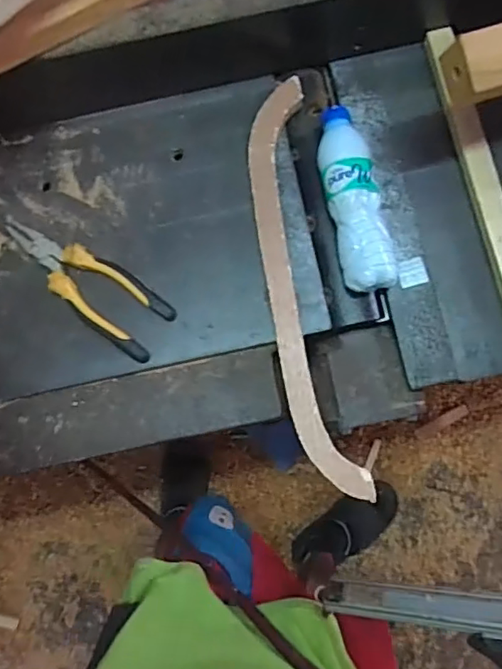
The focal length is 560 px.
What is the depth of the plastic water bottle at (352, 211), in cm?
58.0
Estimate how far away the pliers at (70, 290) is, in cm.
59.5
